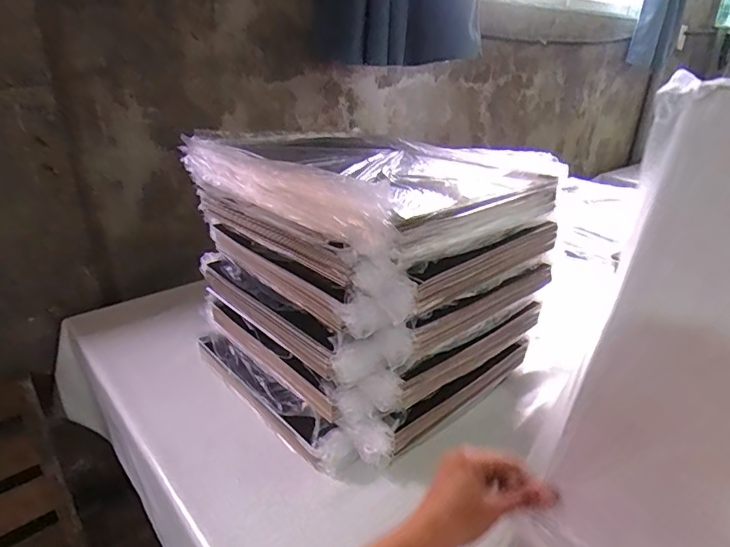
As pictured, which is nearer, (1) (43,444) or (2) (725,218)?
(2) (725,218)

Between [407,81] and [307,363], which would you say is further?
[407,81]

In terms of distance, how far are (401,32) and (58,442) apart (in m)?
1.380

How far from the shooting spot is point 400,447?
705mm

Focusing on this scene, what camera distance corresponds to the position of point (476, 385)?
813 millimetres

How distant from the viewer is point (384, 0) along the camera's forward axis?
1.248 m

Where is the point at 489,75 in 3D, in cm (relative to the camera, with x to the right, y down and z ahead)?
(47.1, -74.9, 180.6)

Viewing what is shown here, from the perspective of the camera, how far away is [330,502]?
0.660m

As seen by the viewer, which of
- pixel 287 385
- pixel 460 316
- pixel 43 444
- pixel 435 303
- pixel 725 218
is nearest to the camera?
pixel 725 218

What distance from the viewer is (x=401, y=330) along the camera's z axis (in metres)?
0.649

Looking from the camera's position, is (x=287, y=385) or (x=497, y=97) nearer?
(x=287, y=385)

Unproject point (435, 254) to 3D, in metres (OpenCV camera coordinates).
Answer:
(0.090, -0.024, 0.615)

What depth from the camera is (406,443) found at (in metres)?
0.714

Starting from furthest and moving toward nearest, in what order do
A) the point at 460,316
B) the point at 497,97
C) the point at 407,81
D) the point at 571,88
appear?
the point at 571,88 > the point at 497,97 > the point at 407,81 > the point at 460,316

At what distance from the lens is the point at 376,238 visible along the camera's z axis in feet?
1.794

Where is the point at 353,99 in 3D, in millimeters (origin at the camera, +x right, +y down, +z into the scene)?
(-35, -531, 1457)

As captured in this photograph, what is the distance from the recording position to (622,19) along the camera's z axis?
2230 millimetres

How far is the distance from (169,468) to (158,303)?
440 mm

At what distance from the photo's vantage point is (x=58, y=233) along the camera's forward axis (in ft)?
3.314

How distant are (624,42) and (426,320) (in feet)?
7.169

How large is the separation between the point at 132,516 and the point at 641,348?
133.5cm

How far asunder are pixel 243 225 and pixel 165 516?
0.493 metres

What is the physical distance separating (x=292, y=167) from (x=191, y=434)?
53.5 centimetres
